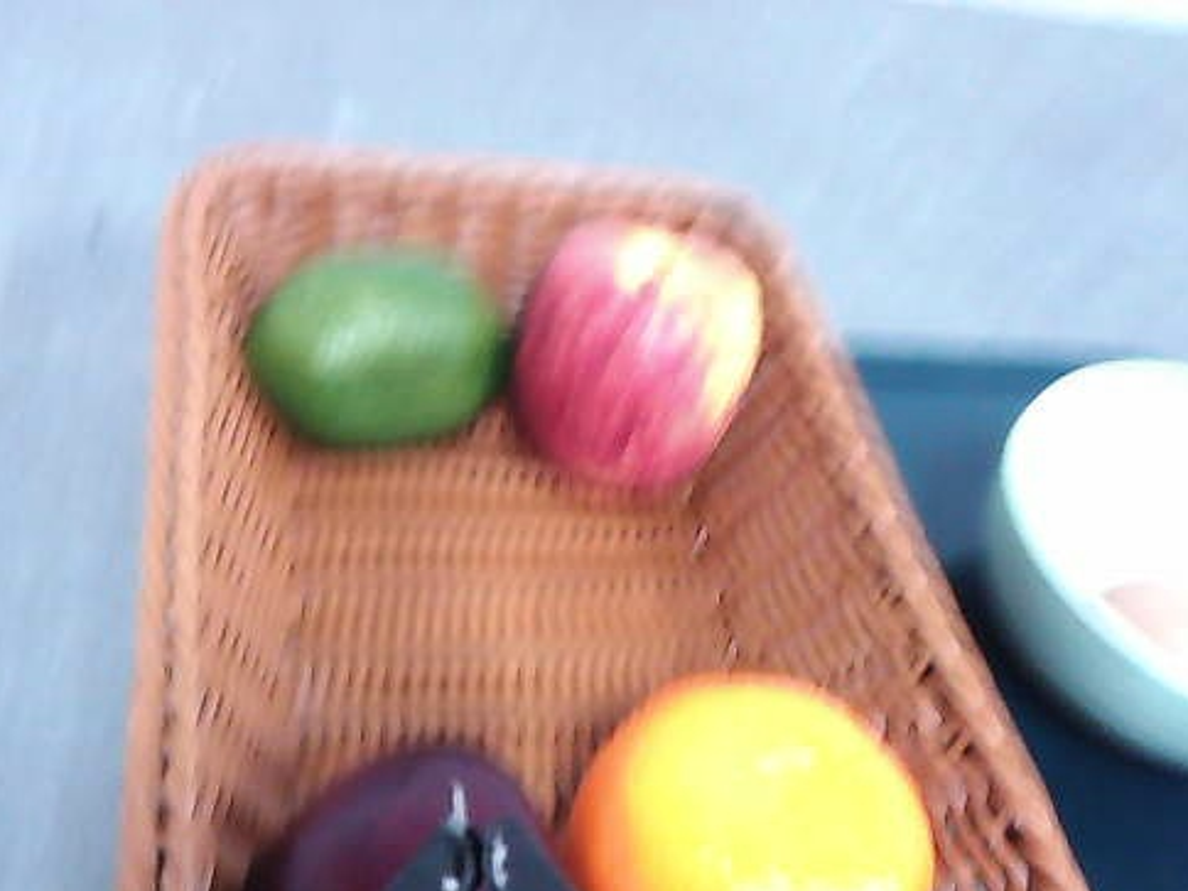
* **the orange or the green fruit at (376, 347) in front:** the orange
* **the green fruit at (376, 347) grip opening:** 7.8 cm
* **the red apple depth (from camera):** 30.8 cm
